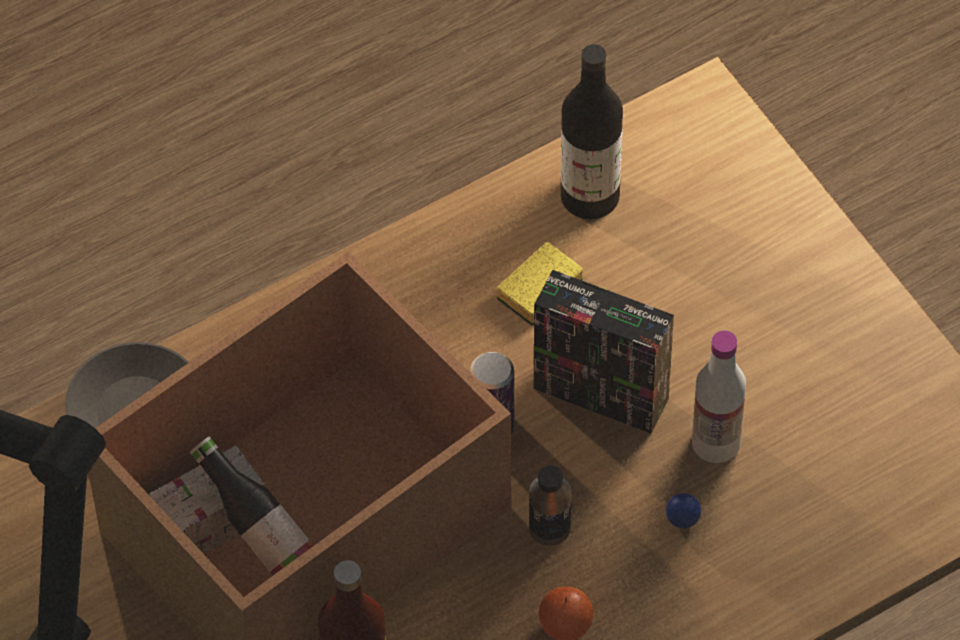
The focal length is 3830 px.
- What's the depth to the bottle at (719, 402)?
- 4.56 m
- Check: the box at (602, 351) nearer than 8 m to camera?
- Yes
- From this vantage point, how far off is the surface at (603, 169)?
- 4.79 m
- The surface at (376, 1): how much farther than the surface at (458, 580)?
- 1.44 m
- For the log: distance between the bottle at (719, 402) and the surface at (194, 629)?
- 0.68 m
